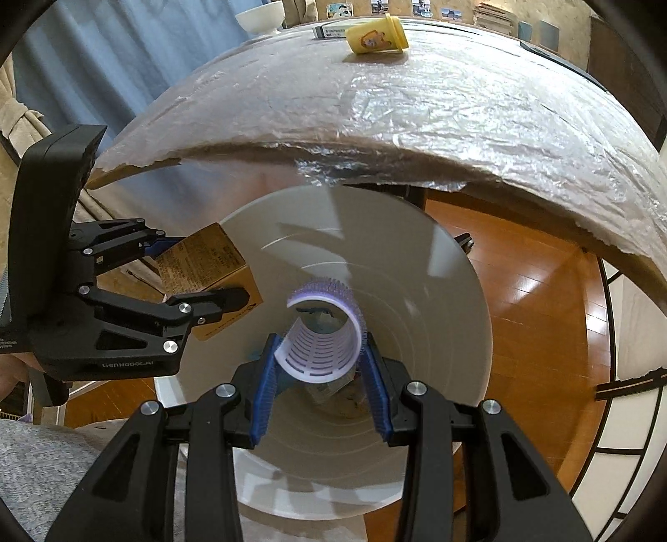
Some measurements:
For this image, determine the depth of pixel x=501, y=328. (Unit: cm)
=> I'd say 82.2 cm.
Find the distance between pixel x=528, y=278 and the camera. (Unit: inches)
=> 33.3 in.
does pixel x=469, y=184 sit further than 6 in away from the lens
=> no
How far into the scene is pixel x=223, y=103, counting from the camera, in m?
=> Roughly 0.157 m from the viewpoint.
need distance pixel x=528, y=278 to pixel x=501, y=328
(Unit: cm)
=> ~27.2 cm
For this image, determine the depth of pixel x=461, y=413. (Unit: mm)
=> It's about 67 mm away.
